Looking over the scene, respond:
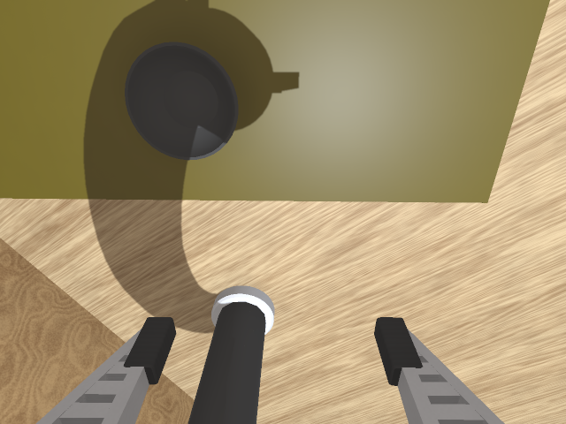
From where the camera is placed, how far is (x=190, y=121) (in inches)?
14.11

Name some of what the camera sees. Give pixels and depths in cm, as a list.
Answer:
- bowl [181,101]: 34.9 cm

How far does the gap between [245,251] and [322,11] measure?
11.33 inches

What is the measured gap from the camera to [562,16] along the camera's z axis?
307mm

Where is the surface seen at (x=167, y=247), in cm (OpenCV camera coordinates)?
(-15.4, 4.8, 44.0)

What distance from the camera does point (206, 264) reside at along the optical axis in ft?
1.48

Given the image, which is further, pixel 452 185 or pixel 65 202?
pixel 65 202

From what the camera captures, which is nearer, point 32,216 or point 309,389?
point 32,216

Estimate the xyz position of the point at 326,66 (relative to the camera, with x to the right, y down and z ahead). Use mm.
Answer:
(44, -147, 333)

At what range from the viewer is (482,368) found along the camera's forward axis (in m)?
0.53

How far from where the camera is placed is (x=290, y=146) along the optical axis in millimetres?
371

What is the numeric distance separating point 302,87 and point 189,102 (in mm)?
120

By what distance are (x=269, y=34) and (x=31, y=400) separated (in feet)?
2.14

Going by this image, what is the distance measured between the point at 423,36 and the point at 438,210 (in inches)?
7.70

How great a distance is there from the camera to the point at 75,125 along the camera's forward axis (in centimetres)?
36.9

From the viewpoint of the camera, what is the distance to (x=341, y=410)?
1.927 feet

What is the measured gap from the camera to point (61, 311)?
643mm

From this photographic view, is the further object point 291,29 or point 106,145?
point 106,145
